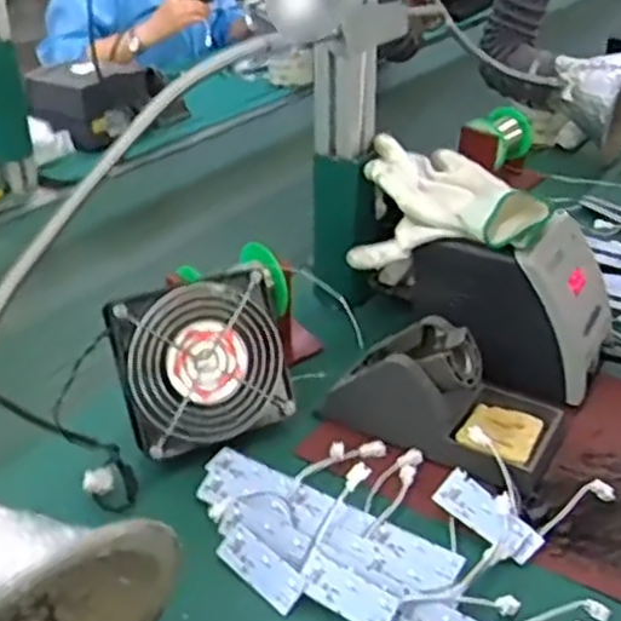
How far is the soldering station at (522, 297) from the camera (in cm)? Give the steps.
Endpoints: (413, 305), (610, 307)
True span ≈ 16.9 cm
Apparent span = √((610 - 413)² + (307 - 305)²) = 197 px
Focal length ≈ 800 px
Distance = focal length · true span / apparent span = 800 · 16.9 / 197 = 68.6 cm
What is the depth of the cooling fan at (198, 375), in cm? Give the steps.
Endpoints: (121, 387), (284, 343)
True span ≈ 12.7 cm
Apparent span = √((284 - 121)² + (387 - 343)²) = 169 px
Distance = focal length · true span / apparent span = 800 · 12.7 / 169 = 60.1 cm
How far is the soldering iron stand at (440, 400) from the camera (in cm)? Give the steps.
Endpoints: (360, 360), (562, 439)
True span ≈ 16.7 cm
Apparent span = √((562 - 360)² + (439 - 360)²) = 217 px
Distance = focal length · true span / apparent span = 800 · 16.7 / 217 = 61.6 cm
